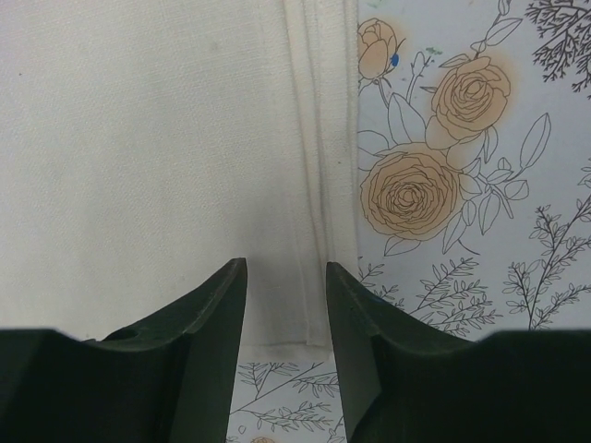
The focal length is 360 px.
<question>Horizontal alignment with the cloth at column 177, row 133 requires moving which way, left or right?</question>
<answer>Confirmed: left.</answer>
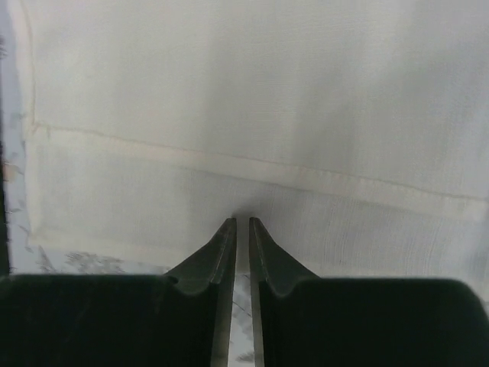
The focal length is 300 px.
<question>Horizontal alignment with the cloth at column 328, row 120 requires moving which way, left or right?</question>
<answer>Confirmed: right.</answer>
